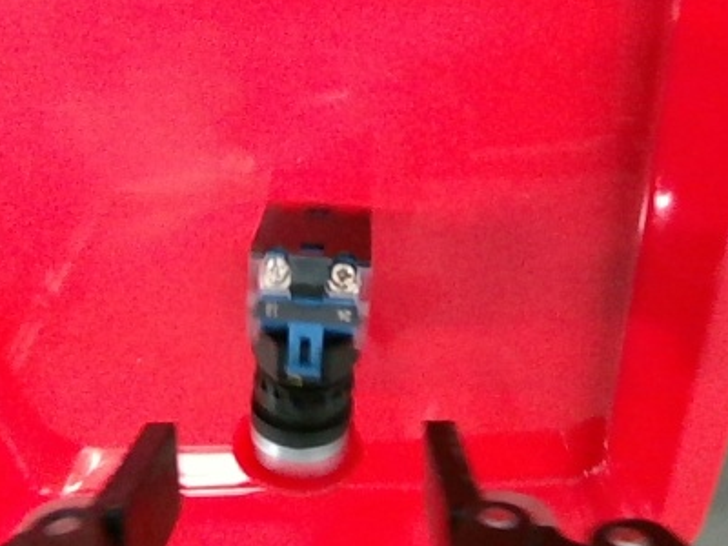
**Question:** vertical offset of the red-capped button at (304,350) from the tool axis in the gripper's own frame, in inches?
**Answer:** 1.2 inches up

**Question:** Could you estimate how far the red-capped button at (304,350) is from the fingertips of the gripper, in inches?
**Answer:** 1.2 inches

